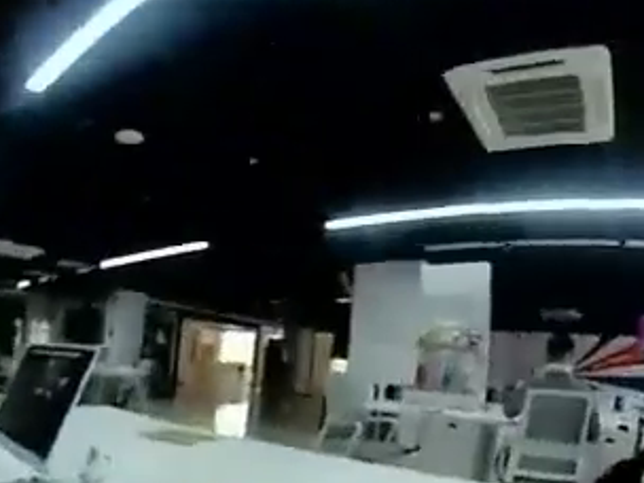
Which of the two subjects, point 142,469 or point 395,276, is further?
point 395,276

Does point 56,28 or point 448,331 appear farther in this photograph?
point 448,331

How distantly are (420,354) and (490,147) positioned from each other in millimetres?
2149

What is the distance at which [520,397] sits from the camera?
236.1 centimetres

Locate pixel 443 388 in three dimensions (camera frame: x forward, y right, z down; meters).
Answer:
(3.847, 1.160, 1.249)

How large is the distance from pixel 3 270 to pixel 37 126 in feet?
9.023

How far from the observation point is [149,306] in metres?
4.752

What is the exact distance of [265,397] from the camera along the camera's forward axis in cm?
462.6

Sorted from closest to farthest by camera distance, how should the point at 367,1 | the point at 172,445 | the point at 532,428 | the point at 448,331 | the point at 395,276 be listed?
the point at 172,445 < the point at 367,1 < the point at 532,428 < the point at 448,331 < the point at 395,276

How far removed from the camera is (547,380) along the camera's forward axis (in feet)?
7.631

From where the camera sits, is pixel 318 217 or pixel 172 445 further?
pixel 318 217

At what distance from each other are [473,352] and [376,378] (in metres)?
1.433

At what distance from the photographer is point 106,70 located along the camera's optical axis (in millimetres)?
2434

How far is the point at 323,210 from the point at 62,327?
324.1 cm

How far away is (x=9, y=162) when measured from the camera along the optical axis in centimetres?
323.5

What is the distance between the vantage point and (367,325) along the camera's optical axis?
5208mm

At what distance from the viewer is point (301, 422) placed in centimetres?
454.1

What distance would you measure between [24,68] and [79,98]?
0.477 metres

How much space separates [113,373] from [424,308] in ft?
11.241

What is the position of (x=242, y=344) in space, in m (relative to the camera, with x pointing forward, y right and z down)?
(4.726, -0.856, 1.115)

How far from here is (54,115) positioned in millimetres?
2777

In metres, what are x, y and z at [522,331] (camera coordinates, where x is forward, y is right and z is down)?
(4.840, 2.393, 0.877)

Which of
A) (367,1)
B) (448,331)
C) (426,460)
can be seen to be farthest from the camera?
(448,331)
